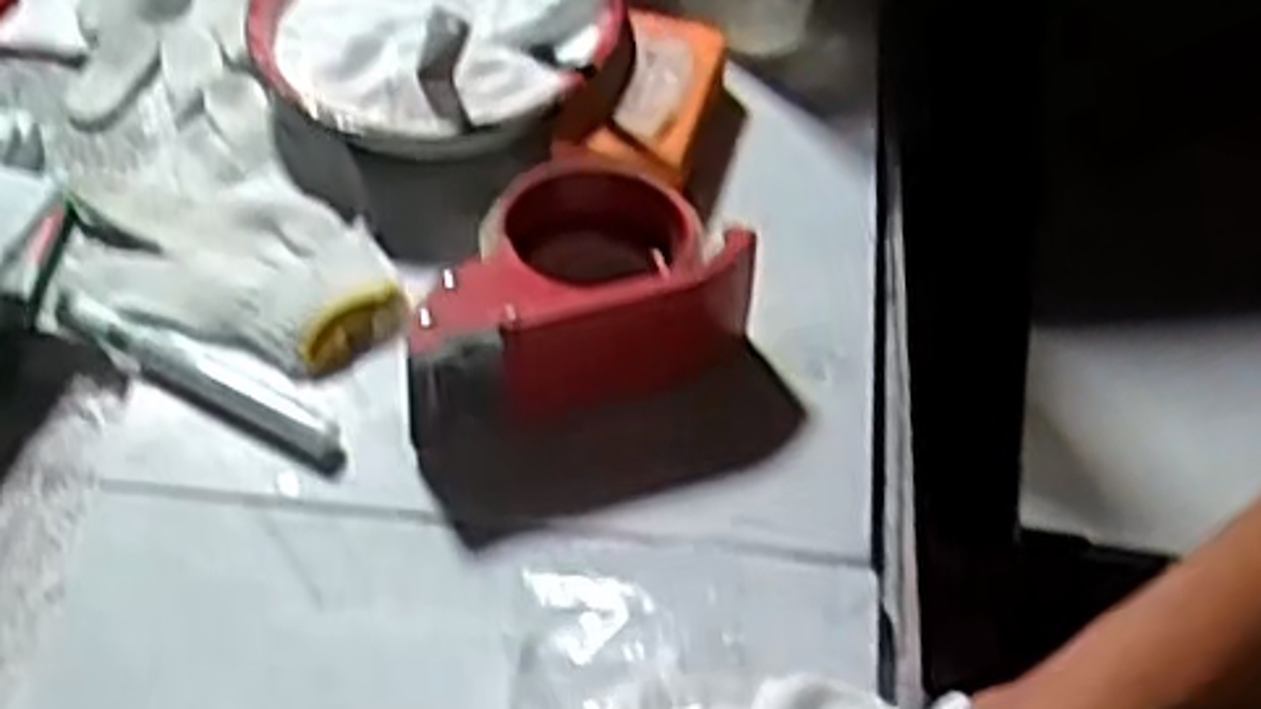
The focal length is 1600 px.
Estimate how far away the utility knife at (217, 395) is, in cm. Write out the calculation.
Edges: (55, 294), (347, 452)
True span parallel to the image plane ≈ 13.9 cm
Span in pixels = sqrt((347 - 55)^2 + (452 - 294)^2) = 332 px
Depth = focal length * true span / span in pixels = 1600 * 13.9 / 332 = 67.0 cm
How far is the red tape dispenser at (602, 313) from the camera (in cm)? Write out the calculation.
Edges: (409, 313), (751, 313)
True span parallel to the image plane ≈ 13.9 cm
Span in pixels = 751 - 409 = 342 px
Depth = focal length * true span / span in pixels = 1600 * 13.9 / 342 = 65.0 cm
